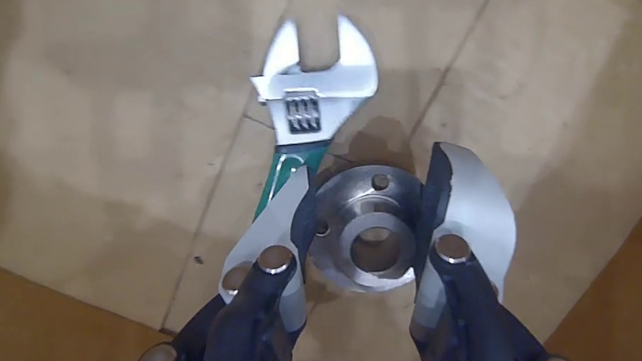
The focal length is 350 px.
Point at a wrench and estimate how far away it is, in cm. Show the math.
Pixel: (310, 104)
Edge pixels: (250, 79), (330, 139)
Size in the image = √((330 - 250)² + (139 - 79)²) = 100 px
Real size ≈ 3.5 cm
Distance from the camera = focal length · real size / size in the image = 350 · 3.5 / 100 = 12.2 cm
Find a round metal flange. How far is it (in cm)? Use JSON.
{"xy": [367, 210], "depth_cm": 12.3}
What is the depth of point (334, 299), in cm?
15.7
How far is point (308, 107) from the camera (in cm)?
12.6
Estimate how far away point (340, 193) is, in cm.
12.3
